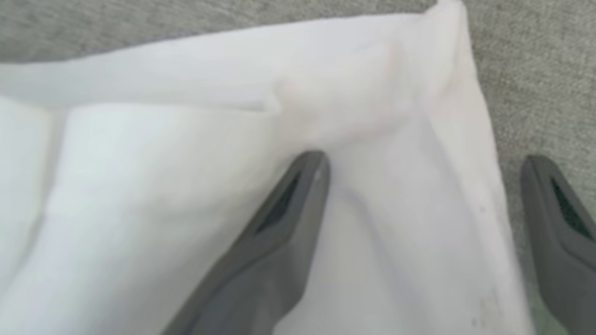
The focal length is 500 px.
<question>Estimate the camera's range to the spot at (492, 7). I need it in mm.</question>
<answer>107 mm</answer>
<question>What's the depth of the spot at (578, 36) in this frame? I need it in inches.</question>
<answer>4.1 in</answer>
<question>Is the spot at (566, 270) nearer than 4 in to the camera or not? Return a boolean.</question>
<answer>true</answer>
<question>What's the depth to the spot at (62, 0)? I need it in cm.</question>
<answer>12.1 cm</answer>
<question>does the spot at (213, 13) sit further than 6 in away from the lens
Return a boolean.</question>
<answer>false</answer>
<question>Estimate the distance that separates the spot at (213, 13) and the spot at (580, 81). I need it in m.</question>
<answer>0.085 m</answer>
